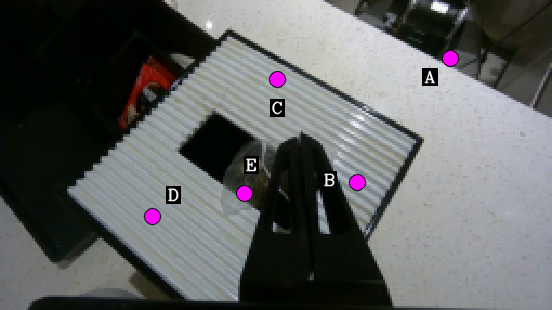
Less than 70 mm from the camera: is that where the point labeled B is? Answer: no
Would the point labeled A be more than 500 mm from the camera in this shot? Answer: yes
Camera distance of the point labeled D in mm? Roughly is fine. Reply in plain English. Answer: Roughly 130 mm from the viewpoint.
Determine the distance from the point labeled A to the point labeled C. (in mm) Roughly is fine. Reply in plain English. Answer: 1232 mm or so.
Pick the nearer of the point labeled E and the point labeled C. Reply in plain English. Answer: The point labeled E is in front.
